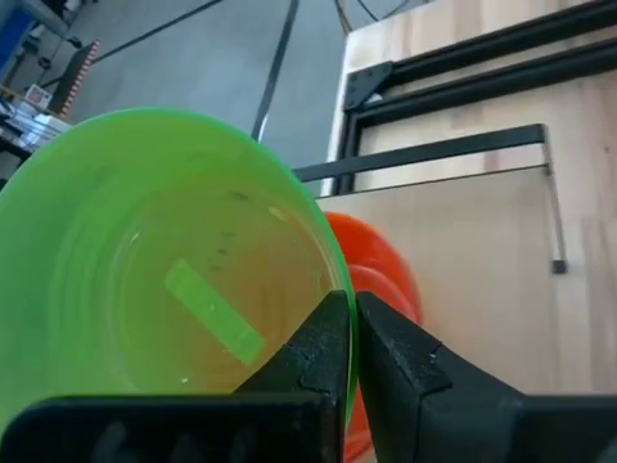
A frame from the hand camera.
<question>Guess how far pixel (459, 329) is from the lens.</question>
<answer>20.6 cm.</answer>
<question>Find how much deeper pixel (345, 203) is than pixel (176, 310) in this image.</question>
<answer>12.7 cm.</answer>
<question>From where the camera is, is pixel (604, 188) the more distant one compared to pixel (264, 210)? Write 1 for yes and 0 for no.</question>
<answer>1</answer>
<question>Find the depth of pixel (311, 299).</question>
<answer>13.4 cm.</answer>
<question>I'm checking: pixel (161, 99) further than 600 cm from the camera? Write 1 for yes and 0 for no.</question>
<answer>0</answer>
